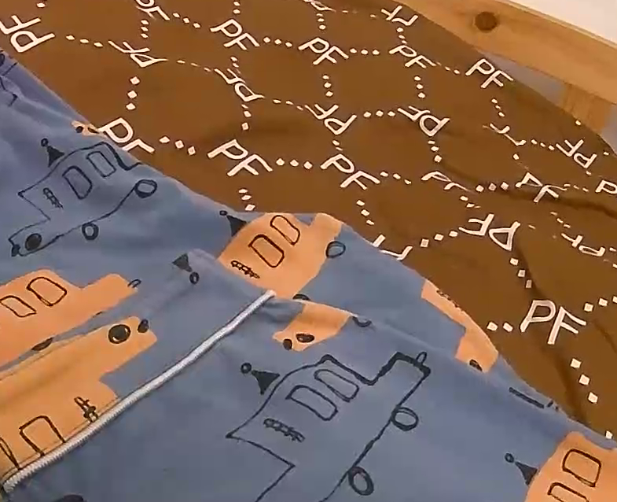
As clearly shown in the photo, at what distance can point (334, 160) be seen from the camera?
0.37 m

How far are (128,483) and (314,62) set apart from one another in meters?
0.37

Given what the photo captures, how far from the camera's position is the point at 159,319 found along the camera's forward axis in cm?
20.8

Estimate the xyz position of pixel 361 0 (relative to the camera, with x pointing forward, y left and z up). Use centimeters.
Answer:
(51.5, -5.0, 23.7)

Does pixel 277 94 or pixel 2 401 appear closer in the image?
pixel 2 401

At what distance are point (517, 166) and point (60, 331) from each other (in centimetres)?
34.2

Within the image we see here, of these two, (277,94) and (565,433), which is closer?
(565,433)

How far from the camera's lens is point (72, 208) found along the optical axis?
0.26 metres

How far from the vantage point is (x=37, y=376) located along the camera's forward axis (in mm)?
163

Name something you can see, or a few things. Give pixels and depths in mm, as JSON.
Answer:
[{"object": "pants", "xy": [152, 330], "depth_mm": 202}]

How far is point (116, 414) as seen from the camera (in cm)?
16.1

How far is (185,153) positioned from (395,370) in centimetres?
18.3

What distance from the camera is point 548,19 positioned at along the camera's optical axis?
469 mm

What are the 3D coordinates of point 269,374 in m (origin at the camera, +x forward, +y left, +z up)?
(0.193, 0.013, -0.041)

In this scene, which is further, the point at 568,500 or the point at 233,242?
the point at 233,242

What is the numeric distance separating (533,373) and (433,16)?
37.6 centimetres

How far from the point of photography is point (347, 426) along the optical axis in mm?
181

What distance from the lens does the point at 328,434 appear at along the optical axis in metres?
0.18
